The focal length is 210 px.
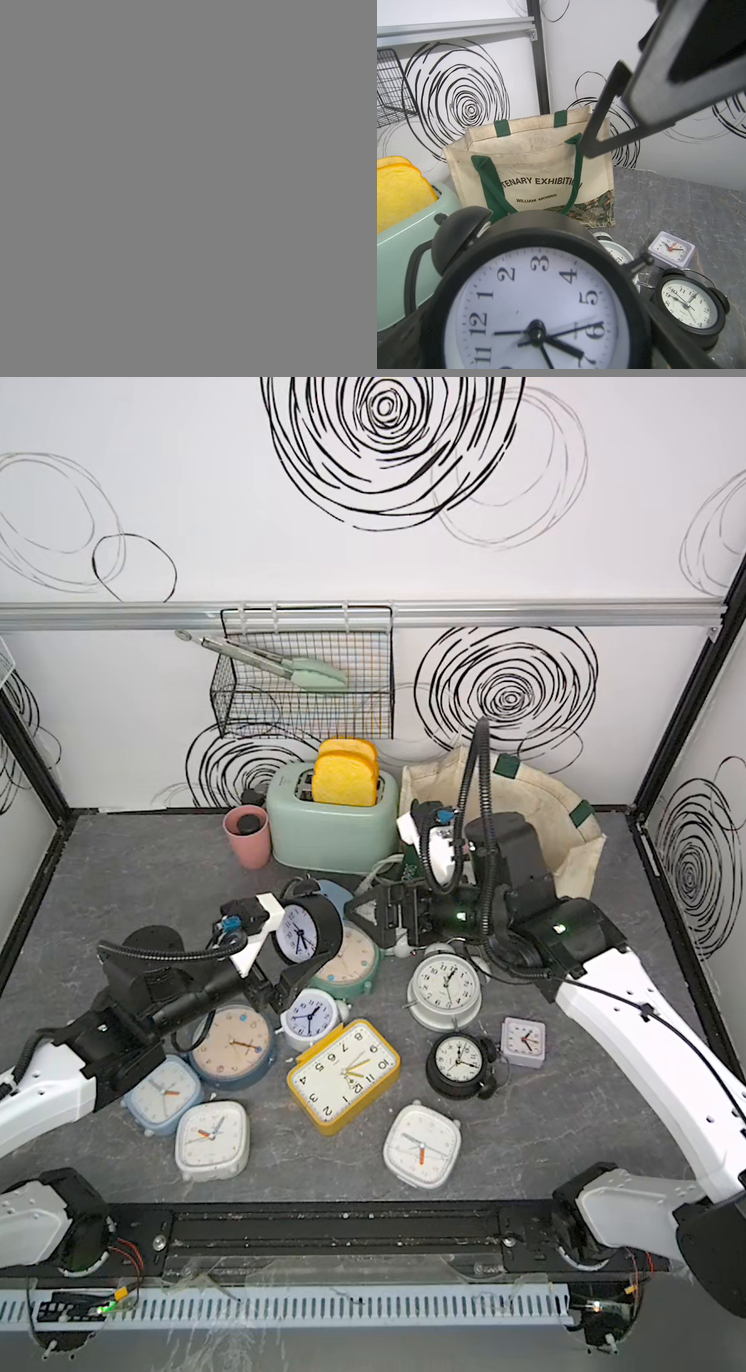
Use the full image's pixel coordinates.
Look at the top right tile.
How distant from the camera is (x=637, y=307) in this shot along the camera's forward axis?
0.07 meters

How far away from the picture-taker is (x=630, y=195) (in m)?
0.59

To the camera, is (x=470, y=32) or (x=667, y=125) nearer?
(x=667, y=125)

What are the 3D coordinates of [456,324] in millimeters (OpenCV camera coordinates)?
(-38, 47, 70)

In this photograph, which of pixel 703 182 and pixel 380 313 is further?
pixel 703 182

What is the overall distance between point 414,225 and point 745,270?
57.0 cm

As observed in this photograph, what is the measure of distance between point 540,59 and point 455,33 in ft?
1.07

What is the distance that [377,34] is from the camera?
34.8 cm

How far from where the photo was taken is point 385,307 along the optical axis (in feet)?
1.00

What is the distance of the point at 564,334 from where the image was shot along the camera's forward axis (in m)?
0.07

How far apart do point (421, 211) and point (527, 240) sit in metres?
0.34

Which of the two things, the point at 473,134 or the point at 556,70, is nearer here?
the point at 473,134

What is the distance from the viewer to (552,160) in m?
0.34

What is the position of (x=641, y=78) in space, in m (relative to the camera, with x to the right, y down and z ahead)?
(0.028, -0.035, 0.078)

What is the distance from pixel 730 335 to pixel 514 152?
20.27 inches

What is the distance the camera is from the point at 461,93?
21.45 inches

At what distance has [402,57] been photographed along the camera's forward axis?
0.41m
